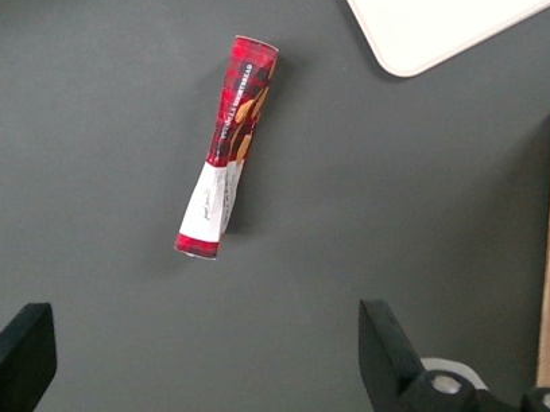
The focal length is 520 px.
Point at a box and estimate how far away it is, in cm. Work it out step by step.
Position in the image: (228, 147)
Opposite edges: (195, 256), (259, 40)
Size in pixels = sqrt((259 - 195)**2 + (256 - 40)**2) = 225 px
Real size ~ 21.0 cm
Distance from the camera = focal length * real size / size in pixels = 520 * 21.0 / 225 = 48.5 cm
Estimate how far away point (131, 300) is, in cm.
60.7
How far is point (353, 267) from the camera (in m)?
0.597
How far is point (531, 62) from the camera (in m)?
0.571
